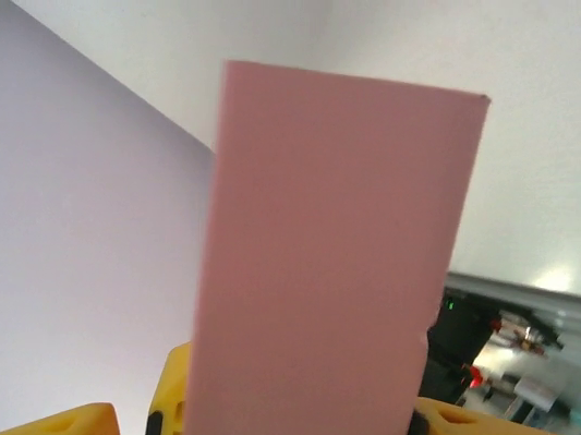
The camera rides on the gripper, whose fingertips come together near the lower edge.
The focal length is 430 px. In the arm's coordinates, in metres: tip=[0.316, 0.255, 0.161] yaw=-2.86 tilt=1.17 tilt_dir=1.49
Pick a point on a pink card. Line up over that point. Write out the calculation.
Pink card: pixel (342, 171)
Where the gripper would land: above the image
Offset right in the image ≈ -0.020 m
Offset up in the image ≈ 0.031 m, after correcting for the viewing angle (in raw pixels, the point is below the landing spot)
Image right, in the arm's axes = (cos(yaw), sin(yaw)) = (cos(-2.86), sin(-2.86)) = (-0.961, -0.278)
Image up, in the arm's axes = (-sin(yaw), cos(yaw)) = (0.278, -0.961)
Move = offset right × image right + offset up × image up = -0.020 × (-0.961, -0.278) + 0.031 × (0.278, -0.961) = (0.028, -0.024) m
New position = tip + move = (0.316, 0.255) + (0.028, -0.024) = (0.344, 0.231) m
Length of the move = √(0.028² + (-0.024)²) = 0.037 m
Lined up before moving (within 0.02 m)? 0.037 ≥ 0.02, so no
